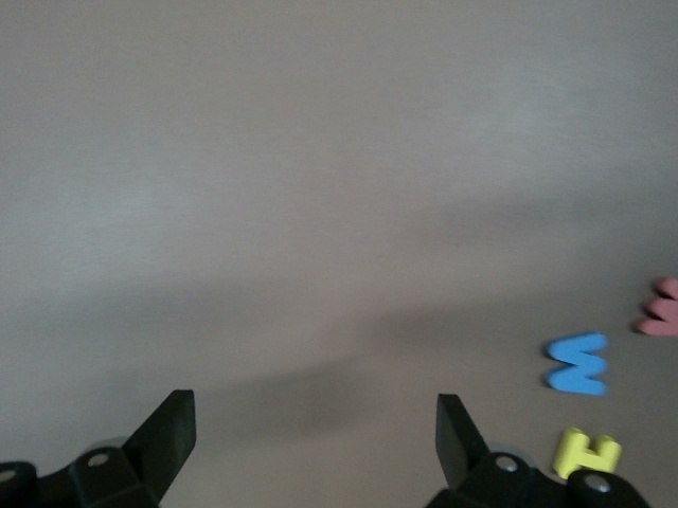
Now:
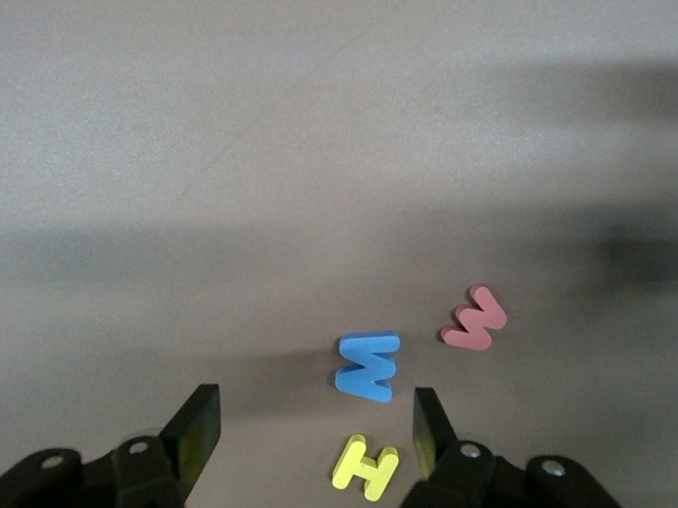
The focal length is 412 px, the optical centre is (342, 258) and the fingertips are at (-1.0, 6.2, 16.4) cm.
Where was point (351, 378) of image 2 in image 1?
[565, 376]
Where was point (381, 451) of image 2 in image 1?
[597, 440]
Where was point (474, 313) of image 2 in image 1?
[667, 303]
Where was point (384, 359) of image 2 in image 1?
[591, 356]
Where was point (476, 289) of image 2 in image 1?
[663, 281]
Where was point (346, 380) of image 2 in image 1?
[560, 378]
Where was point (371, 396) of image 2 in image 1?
[585, 390]
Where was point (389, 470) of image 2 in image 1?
[612, 457]
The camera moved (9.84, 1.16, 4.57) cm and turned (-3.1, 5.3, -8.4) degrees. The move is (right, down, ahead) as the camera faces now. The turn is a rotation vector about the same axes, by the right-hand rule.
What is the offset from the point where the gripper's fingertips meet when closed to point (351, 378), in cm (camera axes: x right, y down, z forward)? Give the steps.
In image 1: (565, 376)
Lens distortion: small
Corrected for the turn = (565, 376) rotated by (3.1, -5.3, 8.4) degrees = (499, 375)
Disparity in x = 499 - 351 = 148 px
Pixels from centre = 499 - 342 = 157 px
Depth = (focal length * move right - pixels from centre * move ahead) / disparity = (412 * 9.84 - 157 * 4.57) / 148 = (4054.08 - 717.49) / 148 = 3336.59 / 148 = 22.5 cm
Right of the camera = (x - centre x) * depth / focal length = (351 - 342) * 22.5 / 412 = 0.5 cm
Down from the camera = (y - centre y) * depth / focal length = (378 - 258) * 22.5 / 412 = 6.6 cm
Offset = (right, down, depth) - fingertips = (0.5, 6.6, 22.5) - (-1.0, 6.2, 16.4) = (1.5, 0.4, 6.1) cm
Between the fingers? no
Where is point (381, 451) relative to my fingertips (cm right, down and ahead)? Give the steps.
In image 1: (597, 440)
Lens distortion: small
Corrected for the turn = (597, 440) rotated by (3.1, -5.3, 8.4) degrees = (517, 436)
Disparity in x = 517 - 381 = 136 px
Pixels from centre = 517 - 342 = 175 px
Depth = (focal length * move right - pixels from centre * move ahead) / disparity = (412 * 9.84 - 175 * 4.57) / 136 = (4054.08 - 799.75) / 136 = 3254.33 / 136 = 23.9 cm
Right of the camera = (x - centre x) * depth / focal length = (381 - 342) * 23.9 / 412 = 2.3 cm
Down from the camera = (y - centre y) * depth / focal length = (451 - 258) * 23.9 / 412 = 11.2 cm
Offset = (right, down, depth) - fingertips = (2.3, 11.2, 23.9) - (-1.0, 6.2, 16.4) = (3.3, 5.0, 7.5) cm
Between the fingers? no
